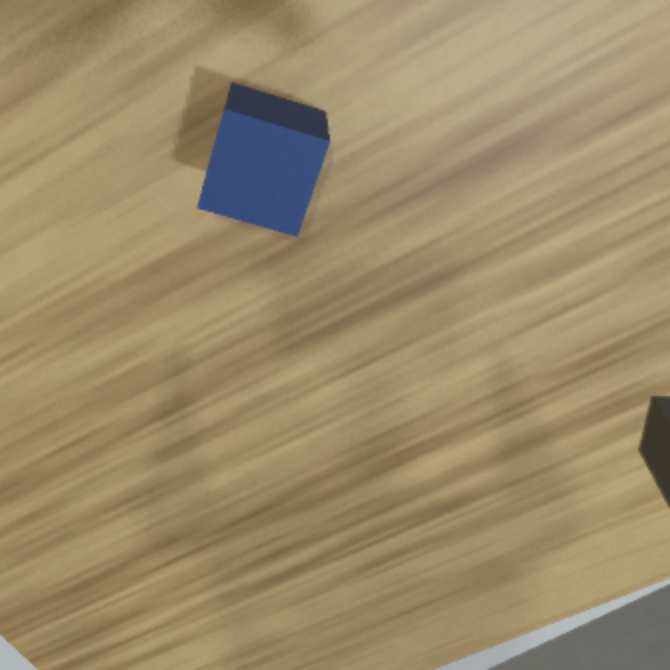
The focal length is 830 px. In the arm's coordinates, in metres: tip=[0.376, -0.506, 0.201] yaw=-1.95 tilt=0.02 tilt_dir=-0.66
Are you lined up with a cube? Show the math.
Cube: pixel (265, 161)
Going straight down, the gripper lands at: (302, 150)
Gap right in the image ~ -0.009 m
Gap up in the image ~ -0.002 m
Image right, in the arm's axes = (cos(yaw), sin(yaw)) = (cos(-1.95), sin(-1.95)) = (-0.370, -0.929)
Image up, in the arm's axes = (-sin(yaw), cos(yaw)) = (0.929, -0.370)
Move = gap right * image right + gap up * image up = -0.009 * (-0.370, -0.929) + (-0.002) * (0.929, -0.370) = (0.001, 0.009) m
New position = tip + move = (0.376, -0.506) + (0.001, 0.009) = (0.377, -0.497) m
Distance to move = sqrt(0.001**2 + 0.009**2) = 0.009 m
Lined up (within 0.02 m)? 0.009 < 0.02, so yes
